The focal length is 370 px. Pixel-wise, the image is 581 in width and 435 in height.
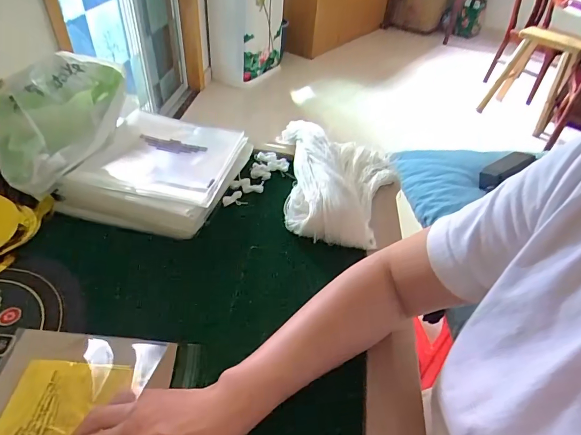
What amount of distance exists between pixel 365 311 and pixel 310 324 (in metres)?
0.06

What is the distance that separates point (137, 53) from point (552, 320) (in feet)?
8.05

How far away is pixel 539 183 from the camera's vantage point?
0.868ft

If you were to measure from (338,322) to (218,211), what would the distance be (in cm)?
27.8

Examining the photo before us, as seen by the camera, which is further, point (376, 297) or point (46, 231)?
point (46, 231)

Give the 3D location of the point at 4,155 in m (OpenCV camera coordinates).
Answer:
(-0.382, -0.083, 0.498)

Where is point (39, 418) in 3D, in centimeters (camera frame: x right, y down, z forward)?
(-22.1, 17.7, 32.9)

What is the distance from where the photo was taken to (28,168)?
0.52 m

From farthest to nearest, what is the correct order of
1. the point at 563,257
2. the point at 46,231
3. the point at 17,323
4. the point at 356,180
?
the point at 356,180, the point at 46,231, the point at 17,323, the point at 563,257

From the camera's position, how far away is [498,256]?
0.934ft

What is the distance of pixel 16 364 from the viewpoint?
14.42 inches

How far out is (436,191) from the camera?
0.89m

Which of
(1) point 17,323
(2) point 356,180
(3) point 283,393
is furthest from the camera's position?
(2) point 356,180

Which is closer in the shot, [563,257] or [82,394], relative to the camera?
[563,257]

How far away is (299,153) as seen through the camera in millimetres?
640

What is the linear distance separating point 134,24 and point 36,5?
1.18 m

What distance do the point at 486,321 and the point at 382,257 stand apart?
0.398 feet

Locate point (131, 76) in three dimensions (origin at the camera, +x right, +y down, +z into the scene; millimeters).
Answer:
(-880, -785, 2072)

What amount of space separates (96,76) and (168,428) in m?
0.58

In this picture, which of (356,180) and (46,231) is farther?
(356,180)

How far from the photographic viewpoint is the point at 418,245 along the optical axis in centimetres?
37.3

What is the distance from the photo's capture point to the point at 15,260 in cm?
47.7

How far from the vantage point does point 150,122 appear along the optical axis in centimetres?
66.1
